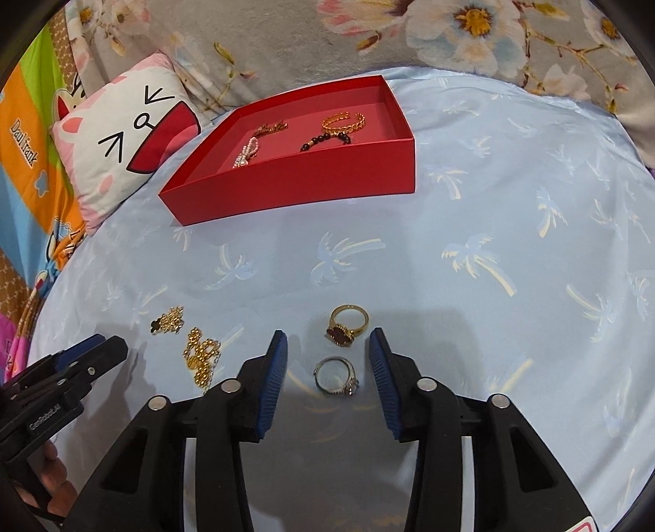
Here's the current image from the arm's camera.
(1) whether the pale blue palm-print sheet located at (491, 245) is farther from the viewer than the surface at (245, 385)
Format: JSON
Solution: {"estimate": true}
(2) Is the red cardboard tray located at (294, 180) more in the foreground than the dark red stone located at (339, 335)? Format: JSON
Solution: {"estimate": false}
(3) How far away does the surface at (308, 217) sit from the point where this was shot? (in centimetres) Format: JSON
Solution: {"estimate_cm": 19.8}
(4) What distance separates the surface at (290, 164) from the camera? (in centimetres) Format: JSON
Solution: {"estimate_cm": 17.7}
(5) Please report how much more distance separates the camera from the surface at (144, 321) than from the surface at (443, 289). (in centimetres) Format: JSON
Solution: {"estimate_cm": 3.7}
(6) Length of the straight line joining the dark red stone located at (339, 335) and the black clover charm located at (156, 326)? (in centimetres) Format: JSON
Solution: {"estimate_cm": 14.8}
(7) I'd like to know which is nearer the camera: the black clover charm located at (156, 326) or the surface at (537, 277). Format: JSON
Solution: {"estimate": "surface at (537, 277)"}
